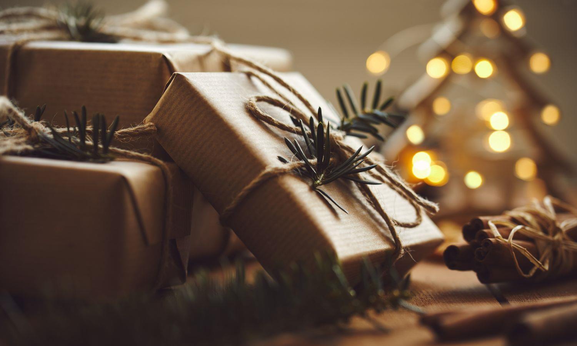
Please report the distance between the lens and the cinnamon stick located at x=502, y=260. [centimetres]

42.6cm.

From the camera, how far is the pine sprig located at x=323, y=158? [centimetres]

41.3cm.

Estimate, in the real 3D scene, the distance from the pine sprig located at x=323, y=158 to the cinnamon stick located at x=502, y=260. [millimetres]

116mm.

